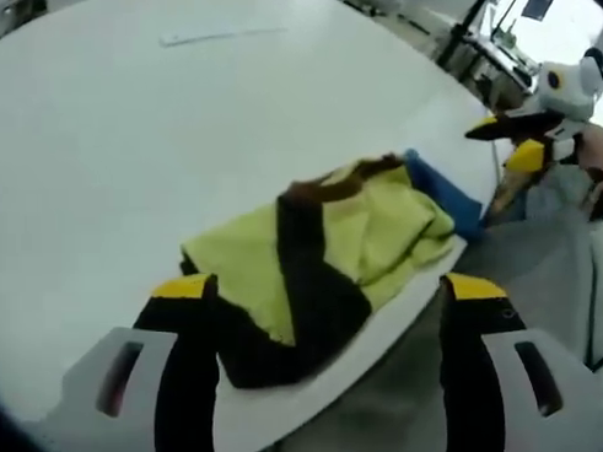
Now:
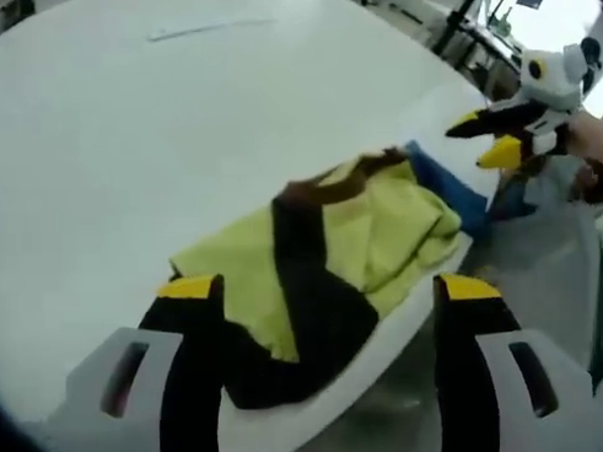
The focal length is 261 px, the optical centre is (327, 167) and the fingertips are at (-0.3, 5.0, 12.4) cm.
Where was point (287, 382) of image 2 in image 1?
[284, 365]
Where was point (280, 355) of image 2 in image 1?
[278, 338]
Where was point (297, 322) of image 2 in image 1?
[296, 308]
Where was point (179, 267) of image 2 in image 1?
[190, 253]
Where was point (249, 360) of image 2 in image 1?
[249, 342]
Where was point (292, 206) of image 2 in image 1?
[296, 204]
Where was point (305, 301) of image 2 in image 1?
[303, 289]
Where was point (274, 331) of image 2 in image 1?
[273, 315]
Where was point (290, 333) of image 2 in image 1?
[288, 318]
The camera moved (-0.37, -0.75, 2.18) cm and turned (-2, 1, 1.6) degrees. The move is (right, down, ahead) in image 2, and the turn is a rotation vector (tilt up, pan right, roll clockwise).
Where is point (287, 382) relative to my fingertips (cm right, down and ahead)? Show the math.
Same point in image 1: (284, 365)
Lens distortion: too large to triangulate
Depth ≈ 13.7 cm
Right of the camera ≈ -2.8 cm
Down from the camera ≈ 15.3 cm
From the fingertips = (right, down, depth) - fingertips = (-2.8, 15.3, 13.7) - (-0.3, 5.0, 12.4) = (-2.5, 10.3, 1.3) cm
Would the fingertips close on that exact spot? no
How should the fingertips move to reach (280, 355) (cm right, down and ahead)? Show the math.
Same point in image 1: (278, 338)
Lens distortion: too large to triangulate
Depth ≈ 14.8 cm
Right of the camera ≈ -3.3 cm
Down from the camera ≈ 13.4 cm
From the fingertips = (right, down, depth) - fingertips = (-3.3, 13.4, 14.8) - (-0.3, 5.0, 12.4) = (-3.0, 8.4, 2.4) cm
Would the fingertips close on that exact spot? no
